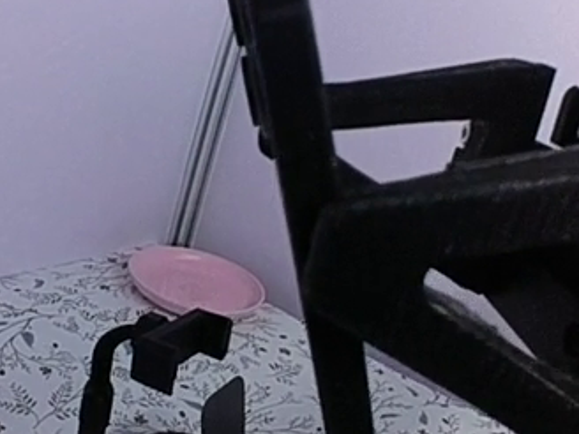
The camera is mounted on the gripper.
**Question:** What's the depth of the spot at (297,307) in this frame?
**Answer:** 917 millimetres

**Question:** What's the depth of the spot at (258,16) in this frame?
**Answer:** 69 millimetres

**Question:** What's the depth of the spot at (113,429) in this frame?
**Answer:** 522 millimetres

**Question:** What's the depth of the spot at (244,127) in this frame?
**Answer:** 940 millimetres

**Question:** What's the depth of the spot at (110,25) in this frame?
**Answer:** 716 millimetres

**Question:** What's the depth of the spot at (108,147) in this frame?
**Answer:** 801 millimetres

